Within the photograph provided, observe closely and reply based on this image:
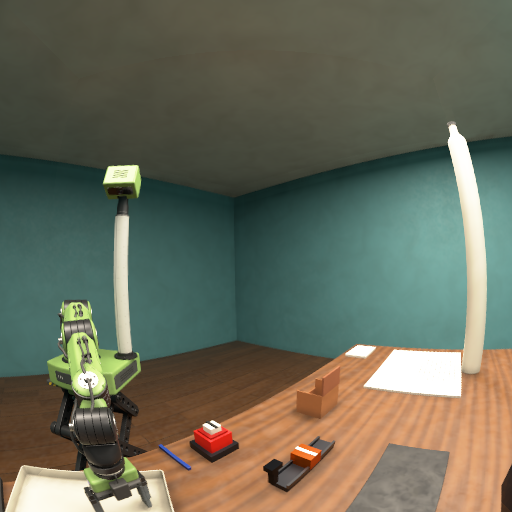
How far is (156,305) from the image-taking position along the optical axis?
3608mm

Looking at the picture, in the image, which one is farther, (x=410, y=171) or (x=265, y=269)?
(x=265, y=269)

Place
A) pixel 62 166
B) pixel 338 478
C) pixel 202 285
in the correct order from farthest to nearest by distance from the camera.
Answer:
pixel 202 285 > pixel 62 166 > pixel 338 478

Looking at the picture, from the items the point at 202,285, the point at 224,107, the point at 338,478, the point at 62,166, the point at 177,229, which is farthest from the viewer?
the point at 202,285

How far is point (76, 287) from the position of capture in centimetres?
275.4

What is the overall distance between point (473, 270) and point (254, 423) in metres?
1.077

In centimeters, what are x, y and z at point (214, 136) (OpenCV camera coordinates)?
(-44.3, -127.5, 257.5)

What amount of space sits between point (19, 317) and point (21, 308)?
114 millimetres

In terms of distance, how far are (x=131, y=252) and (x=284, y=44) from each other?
311.8cm

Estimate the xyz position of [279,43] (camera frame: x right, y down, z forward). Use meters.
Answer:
(0.152, -1.376, 1.302)

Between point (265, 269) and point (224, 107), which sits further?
point (265, 269)

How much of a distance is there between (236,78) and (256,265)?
3.179 m

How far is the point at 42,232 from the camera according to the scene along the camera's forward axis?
8.025ft

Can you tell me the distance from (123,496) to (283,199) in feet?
13.512

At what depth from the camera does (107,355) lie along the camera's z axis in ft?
2.663

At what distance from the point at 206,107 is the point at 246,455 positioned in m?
2.398

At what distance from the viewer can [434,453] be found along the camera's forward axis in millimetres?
421

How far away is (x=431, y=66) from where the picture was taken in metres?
1.269

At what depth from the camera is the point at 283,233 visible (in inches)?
161.34

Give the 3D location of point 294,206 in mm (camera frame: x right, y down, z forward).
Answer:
(594, -764, 3969)

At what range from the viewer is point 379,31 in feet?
3.547

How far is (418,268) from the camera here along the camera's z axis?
8.870 feet

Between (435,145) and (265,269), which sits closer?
(435,145)
